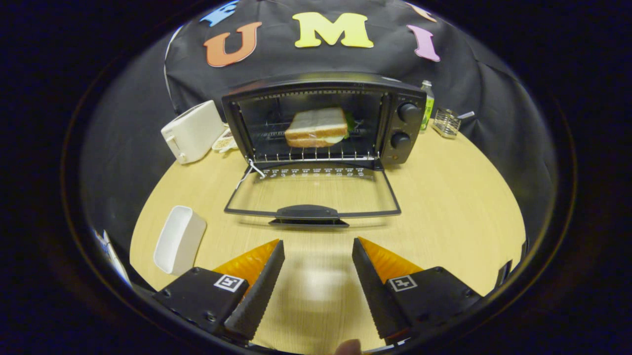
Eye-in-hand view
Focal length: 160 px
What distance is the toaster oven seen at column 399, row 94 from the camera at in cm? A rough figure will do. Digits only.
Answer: 18
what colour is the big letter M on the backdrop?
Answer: The letter M is yellow.
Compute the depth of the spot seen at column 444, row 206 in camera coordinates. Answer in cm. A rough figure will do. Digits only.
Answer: 23
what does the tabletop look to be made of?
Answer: It looks like light wood or a wood-effect laminate.
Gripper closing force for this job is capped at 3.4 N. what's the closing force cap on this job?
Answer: The closing force is capped at 3.4 N.
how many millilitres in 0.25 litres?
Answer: 250 millilitres
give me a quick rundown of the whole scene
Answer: A black toaster oven sits open on a light table with a sandwich inside, and two gripper fingers reach in from the bottom. There are white containers on the left and a bottle with green on it to the right of the oven. Behind it all is a dark cloth with colourful letters.
